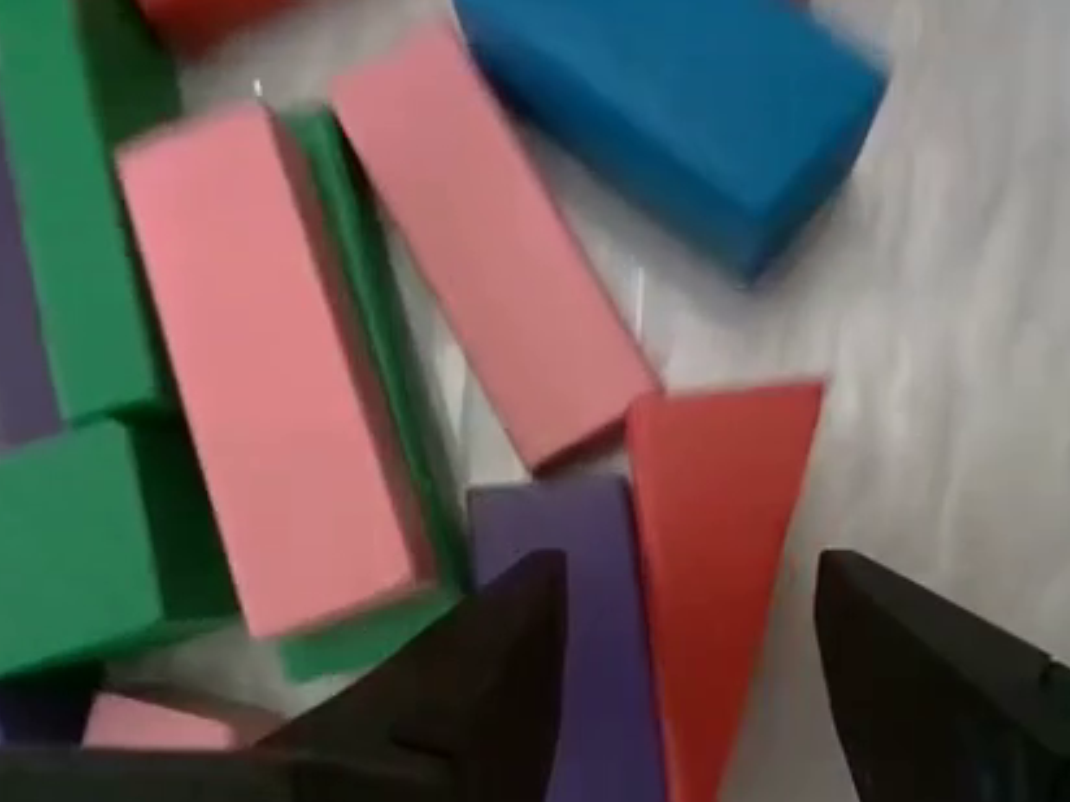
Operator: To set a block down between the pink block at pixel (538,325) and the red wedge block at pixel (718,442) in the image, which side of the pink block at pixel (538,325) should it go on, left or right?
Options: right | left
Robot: right
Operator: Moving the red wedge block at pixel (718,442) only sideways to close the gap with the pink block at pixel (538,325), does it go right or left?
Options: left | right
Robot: left
